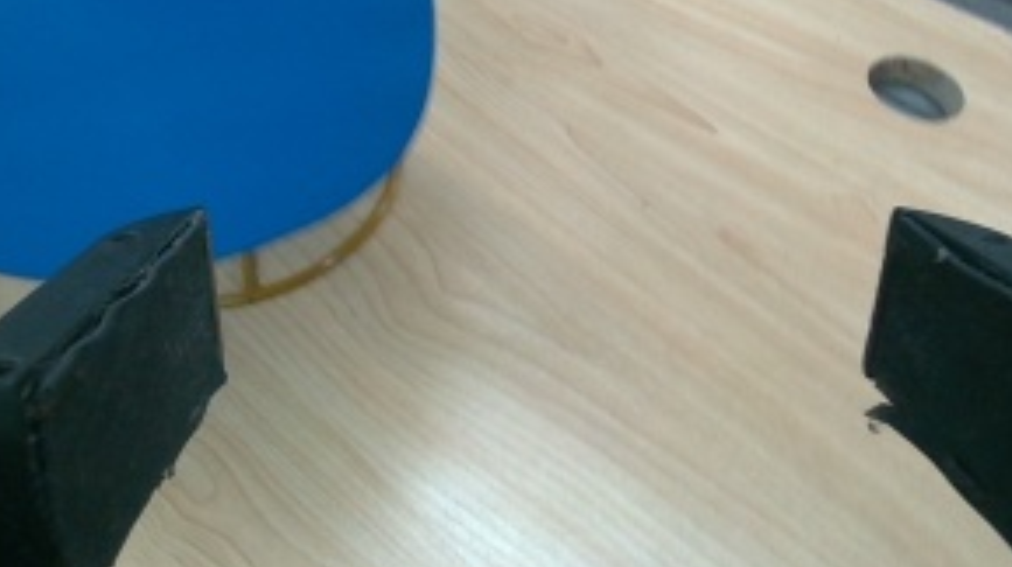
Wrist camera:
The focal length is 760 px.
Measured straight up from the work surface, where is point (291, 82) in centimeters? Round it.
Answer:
15 cm
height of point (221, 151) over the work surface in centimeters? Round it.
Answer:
14 cm
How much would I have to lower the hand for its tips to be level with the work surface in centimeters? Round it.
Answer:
19 cm
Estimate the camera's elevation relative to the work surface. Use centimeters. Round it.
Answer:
28 cm
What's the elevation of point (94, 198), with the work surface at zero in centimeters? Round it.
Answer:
14 cm
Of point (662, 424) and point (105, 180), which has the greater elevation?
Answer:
Point (105, 180)
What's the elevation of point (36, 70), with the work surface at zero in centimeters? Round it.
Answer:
16 cm
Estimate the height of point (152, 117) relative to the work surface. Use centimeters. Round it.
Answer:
15 cm
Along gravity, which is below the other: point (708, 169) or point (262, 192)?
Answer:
Point (708, 169)
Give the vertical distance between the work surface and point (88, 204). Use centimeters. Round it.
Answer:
14 cm
